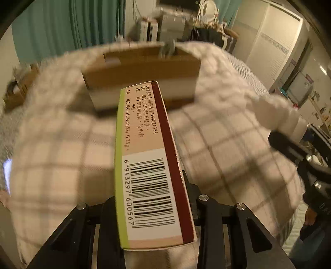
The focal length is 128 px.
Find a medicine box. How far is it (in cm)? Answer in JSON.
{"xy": [149, 161], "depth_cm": 7.0}
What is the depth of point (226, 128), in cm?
18.2
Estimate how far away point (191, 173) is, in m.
0.162
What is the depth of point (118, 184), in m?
0.065
